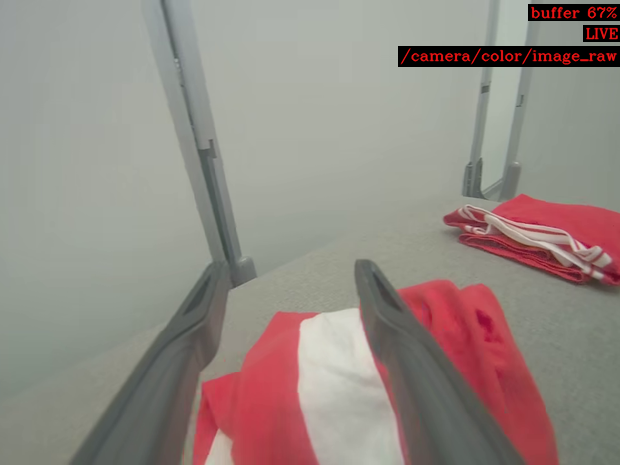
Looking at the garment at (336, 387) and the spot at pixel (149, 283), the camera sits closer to the garment at (336, 387).
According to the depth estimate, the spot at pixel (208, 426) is 21 centimeters from the camera.
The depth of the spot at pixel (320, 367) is 15 centimeters.
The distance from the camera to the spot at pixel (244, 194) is 66 centimeters.
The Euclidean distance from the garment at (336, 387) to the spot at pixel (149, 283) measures 53 centimeters.
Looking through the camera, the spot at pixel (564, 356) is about 24 centimeters away.
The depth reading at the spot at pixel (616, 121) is 86 centimeters.
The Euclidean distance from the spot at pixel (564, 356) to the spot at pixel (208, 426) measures 27 centimeters.
